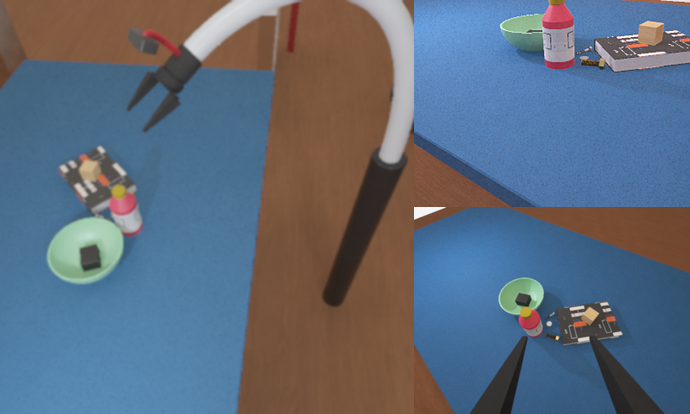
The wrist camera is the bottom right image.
Q1. From this vantage point, how far off is the bowl at (520,287) (millimetres)?
A1. 475 millimetres

Q2. what is distance of the coin at (549,323) to the camera
Use millimetres.
A2. 413 millimetres

Q3. Find the depth of the book at (581,328). Use millimetres.
A3. 373 millimetres

Q4. How far is the bolt at (553,337) from where the picture was taken (millimetres)?
A4. 376 millimetres

Q5. Compare the block at (589,315) with the bottle at (530,322): which one is closer to the camera?
A5. The bottle

Q6. Camera-to-surface at (421,319) range (millimetres)?
A6. 446 millimetres

Q7. the depth at the surface at (567,222) (millimetres)?
A7. 2322 millimetres

Q8. How far away does the surface at (490,360) sit from the point where this was shot (millimetres)?
A8. 361 millimetres

